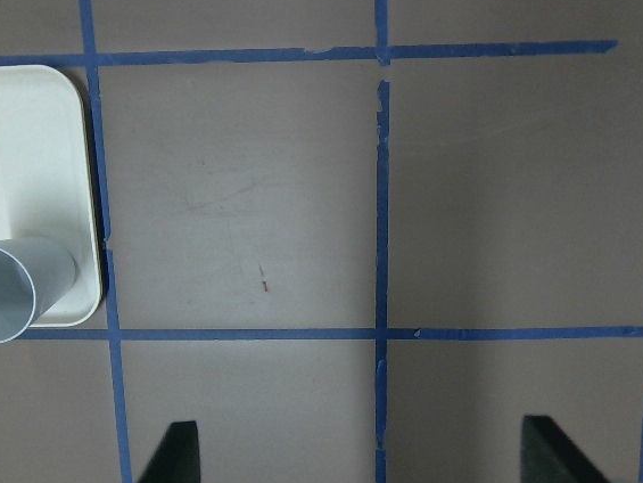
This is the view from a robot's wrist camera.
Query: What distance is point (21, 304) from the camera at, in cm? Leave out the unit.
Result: 44.0
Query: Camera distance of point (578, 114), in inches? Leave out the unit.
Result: 16.9
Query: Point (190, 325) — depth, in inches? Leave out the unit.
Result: 18.6
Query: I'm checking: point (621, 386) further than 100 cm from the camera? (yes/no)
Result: No
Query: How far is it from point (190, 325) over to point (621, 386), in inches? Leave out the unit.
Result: 15.3
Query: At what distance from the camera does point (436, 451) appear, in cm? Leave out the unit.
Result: 49.0
